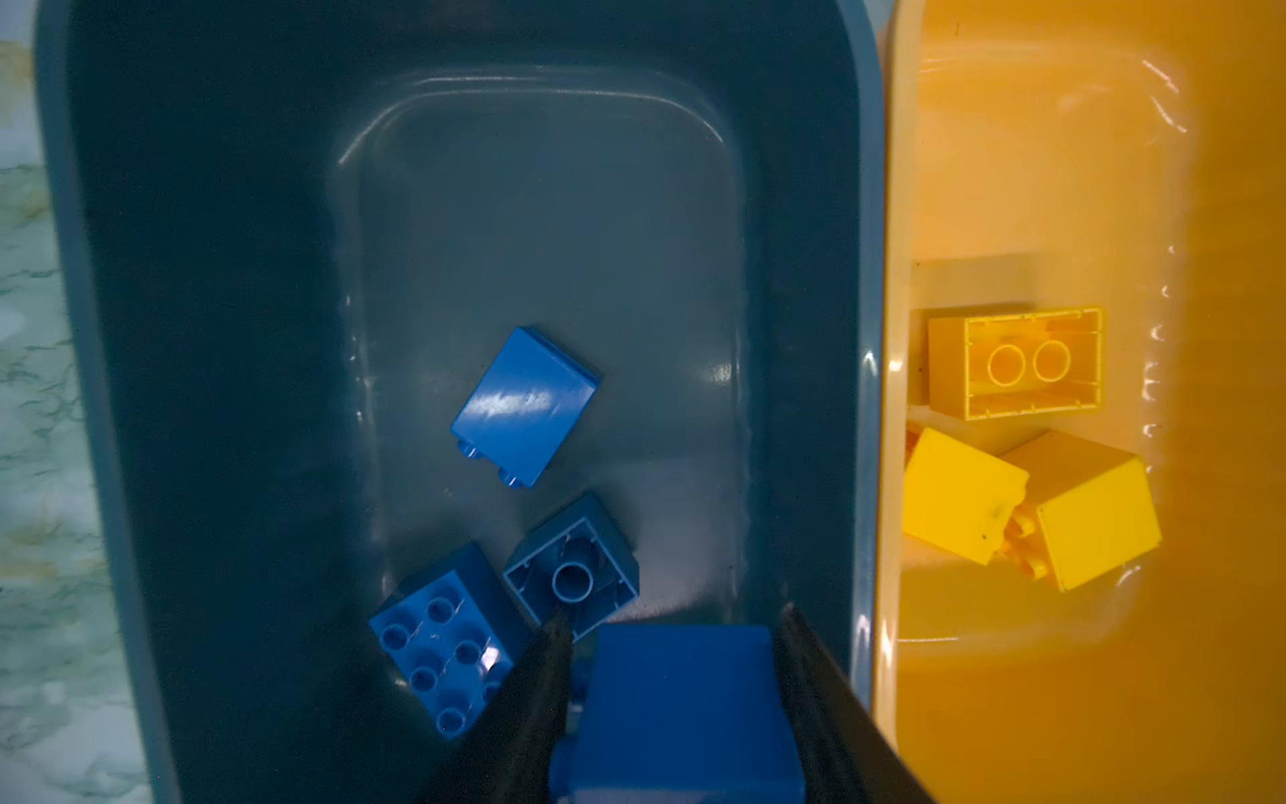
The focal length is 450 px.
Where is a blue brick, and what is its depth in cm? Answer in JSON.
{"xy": [520, 414], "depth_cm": 14.5}
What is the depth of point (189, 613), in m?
0.103
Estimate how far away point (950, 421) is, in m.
0.173
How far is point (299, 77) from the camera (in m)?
0.122
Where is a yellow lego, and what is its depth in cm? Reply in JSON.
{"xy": [1015, 364], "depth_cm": 15.1}
